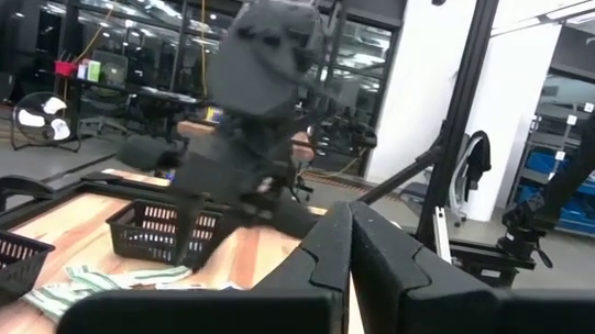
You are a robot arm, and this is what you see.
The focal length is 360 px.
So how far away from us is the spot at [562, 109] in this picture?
About 3.63 meters.
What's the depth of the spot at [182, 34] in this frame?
About 3.75 meters.
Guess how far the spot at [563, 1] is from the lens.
About 3.03 meters.
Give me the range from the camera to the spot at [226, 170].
About 0.28 meters.
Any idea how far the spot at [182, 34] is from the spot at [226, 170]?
About 3.91 meters.
